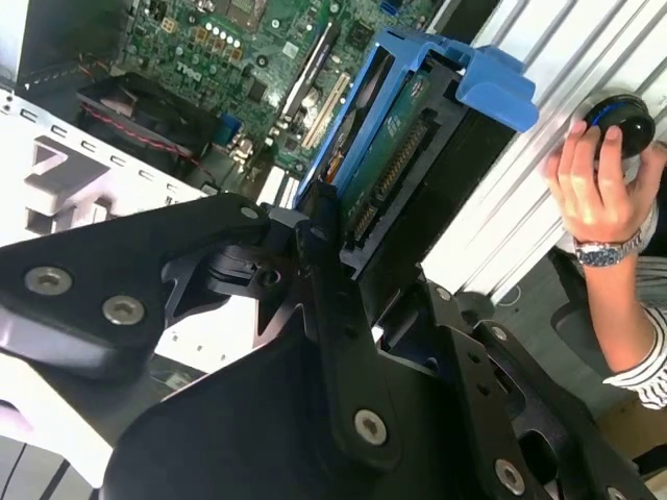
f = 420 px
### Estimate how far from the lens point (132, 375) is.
around 6.7 cm

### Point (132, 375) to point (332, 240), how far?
around 6.4 cm

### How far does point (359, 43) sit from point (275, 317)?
around 36.5 cm

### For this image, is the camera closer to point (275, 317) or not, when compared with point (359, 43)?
yes

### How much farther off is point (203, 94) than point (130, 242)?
around 34.9 cm

